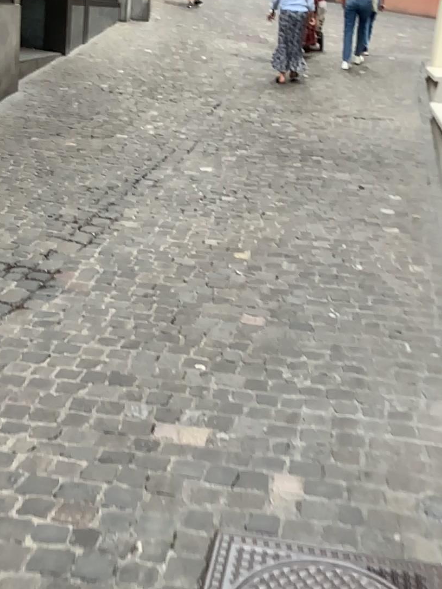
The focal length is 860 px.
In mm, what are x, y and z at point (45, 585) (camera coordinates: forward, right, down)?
(2050, -408, 676)

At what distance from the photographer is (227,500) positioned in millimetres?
2425

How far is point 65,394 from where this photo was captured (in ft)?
9.72

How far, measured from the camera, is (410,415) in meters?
3.00

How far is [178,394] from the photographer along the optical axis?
3.02 metres

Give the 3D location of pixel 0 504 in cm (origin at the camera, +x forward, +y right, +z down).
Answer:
(234, -58, 56)

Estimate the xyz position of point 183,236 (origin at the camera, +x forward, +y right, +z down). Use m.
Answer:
(4.73, -0.21, -0.32)

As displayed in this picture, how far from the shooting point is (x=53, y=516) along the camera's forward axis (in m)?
2.29

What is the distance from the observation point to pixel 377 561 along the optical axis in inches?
88.2

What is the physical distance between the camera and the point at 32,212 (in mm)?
4963

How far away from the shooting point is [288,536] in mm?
2300

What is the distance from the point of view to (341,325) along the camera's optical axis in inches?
147

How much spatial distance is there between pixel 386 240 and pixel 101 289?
5.89 ft
